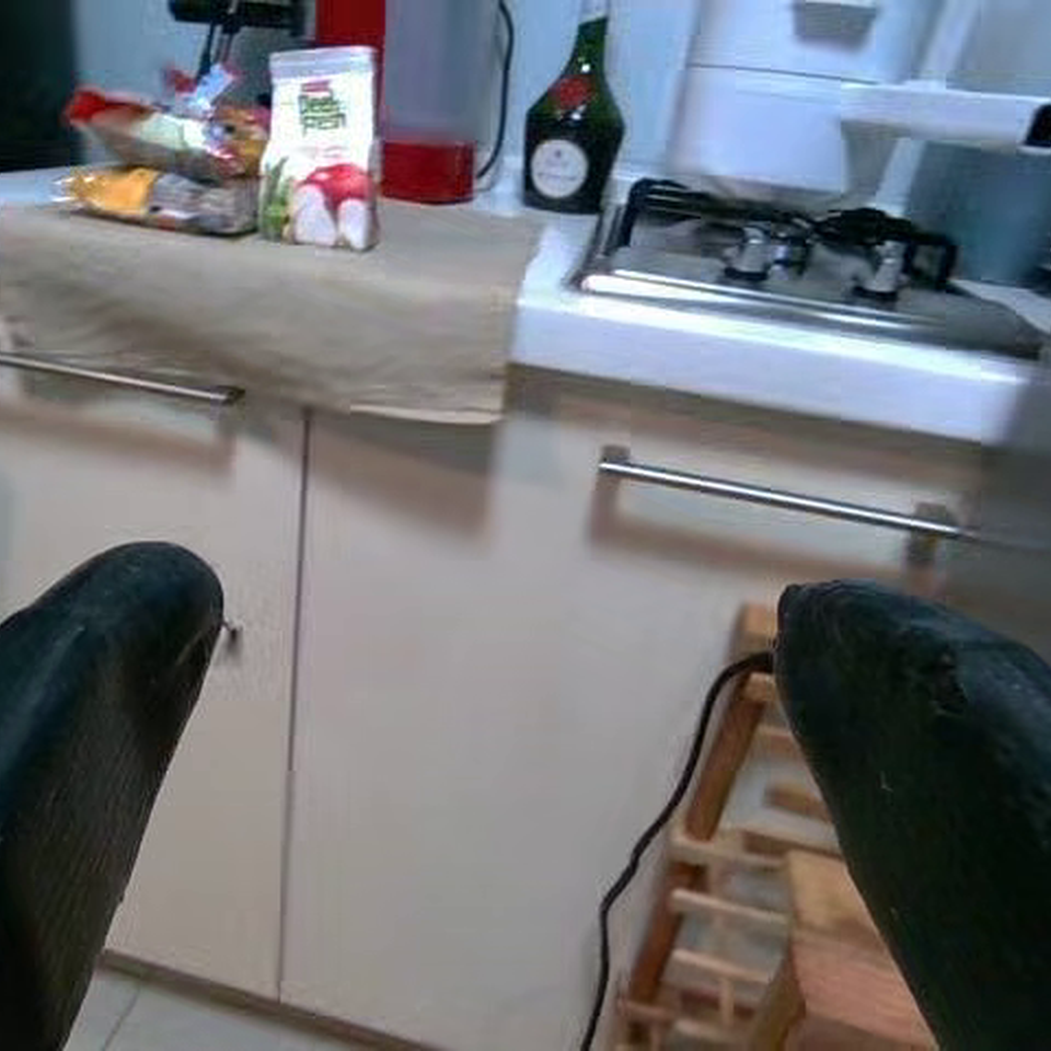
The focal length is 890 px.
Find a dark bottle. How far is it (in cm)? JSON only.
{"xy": [568, 134], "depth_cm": 87.9}
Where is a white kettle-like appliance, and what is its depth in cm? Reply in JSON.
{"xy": [815, 90], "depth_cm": 72.2}
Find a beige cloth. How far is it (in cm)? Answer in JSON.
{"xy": [270, 296], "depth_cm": 52.5}
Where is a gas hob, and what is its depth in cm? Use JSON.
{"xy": [793, 261], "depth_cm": 60.1}
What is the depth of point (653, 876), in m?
0.650
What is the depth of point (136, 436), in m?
0.605
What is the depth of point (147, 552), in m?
0.093
